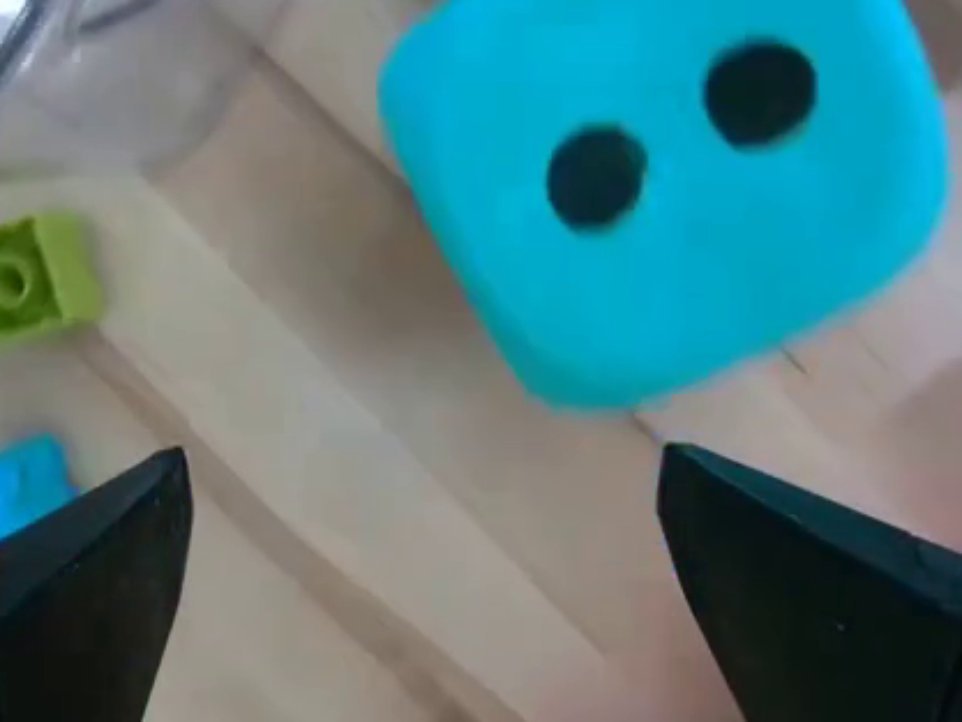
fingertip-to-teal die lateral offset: 38 mm right.
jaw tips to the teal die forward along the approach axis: 28 mm.
